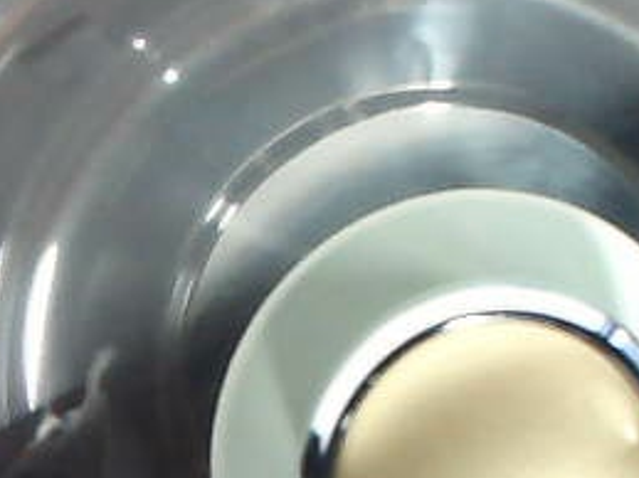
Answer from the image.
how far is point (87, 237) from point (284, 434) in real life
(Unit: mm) 118 millimeters.
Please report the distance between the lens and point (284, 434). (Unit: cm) 15.1 centimeters.
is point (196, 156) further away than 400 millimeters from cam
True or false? False.
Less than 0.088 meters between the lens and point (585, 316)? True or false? False.
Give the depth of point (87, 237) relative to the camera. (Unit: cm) 25.7 centimeters.
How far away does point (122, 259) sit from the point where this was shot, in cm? 26.6 centimeters.
